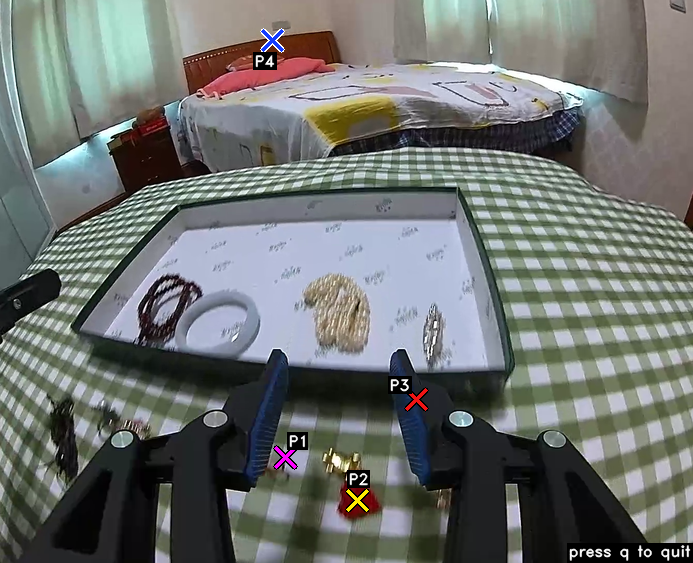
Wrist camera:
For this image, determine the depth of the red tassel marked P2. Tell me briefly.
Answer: Roughly 12.7 centimetres from the viewpoint.
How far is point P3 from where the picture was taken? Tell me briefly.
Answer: It's about 8.9 centimetres away.
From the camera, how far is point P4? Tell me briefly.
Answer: 206.2 centimetres, roughly.
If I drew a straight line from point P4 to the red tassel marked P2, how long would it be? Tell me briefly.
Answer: I'd say 293.5 centimetres.
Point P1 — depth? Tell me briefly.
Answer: Maybe 15.4 centimetres.
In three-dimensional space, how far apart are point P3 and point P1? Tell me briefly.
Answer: Around 10.5 centimetres.
